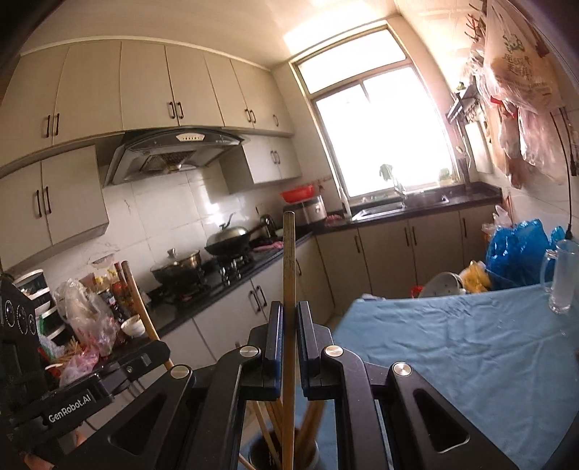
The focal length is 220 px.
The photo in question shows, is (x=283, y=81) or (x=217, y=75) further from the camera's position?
(x=283, y=81)

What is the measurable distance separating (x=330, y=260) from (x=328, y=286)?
24.1 centimetres

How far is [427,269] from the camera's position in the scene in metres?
1.297

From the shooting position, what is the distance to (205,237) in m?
1.571

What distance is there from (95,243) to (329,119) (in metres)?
2.221

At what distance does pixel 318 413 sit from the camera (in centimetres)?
18.3

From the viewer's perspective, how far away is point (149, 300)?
1072 millimetres

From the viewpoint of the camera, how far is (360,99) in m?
1.668

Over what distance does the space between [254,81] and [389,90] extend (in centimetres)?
125.1

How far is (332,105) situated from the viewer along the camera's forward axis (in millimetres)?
1849

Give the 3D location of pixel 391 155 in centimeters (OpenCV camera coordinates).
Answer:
(95.8, -84.9, 171.5)

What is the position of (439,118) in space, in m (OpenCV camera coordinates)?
(1.288, -1.096, 1.280)

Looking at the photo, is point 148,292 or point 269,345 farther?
point 148,292

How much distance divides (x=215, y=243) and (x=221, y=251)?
72 mm

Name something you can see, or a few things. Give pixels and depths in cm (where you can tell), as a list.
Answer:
- glass mug (563, 282)
- blue cloth (452, 347): 32.0 cm

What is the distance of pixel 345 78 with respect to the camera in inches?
64.54

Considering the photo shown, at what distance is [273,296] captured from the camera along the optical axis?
1270 mm

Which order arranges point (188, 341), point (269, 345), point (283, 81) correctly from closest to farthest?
point (269, 345), point (188, 341), point (283, 81)
